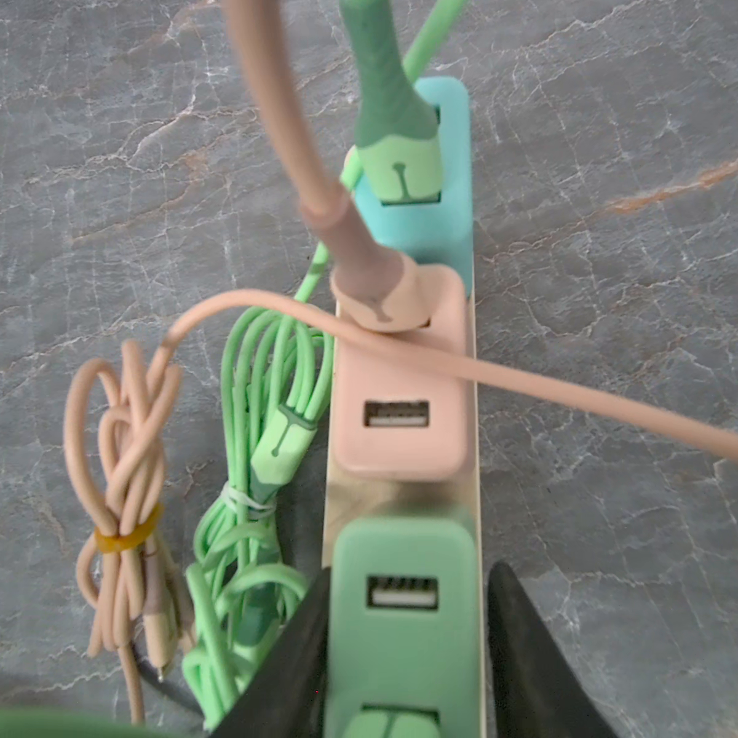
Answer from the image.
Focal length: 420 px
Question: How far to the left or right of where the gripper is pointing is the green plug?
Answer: left by 0.1 inches

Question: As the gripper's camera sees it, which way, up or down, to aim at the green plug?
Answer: up

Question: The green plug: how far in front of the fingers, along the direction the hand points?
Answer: ~0.6 inches

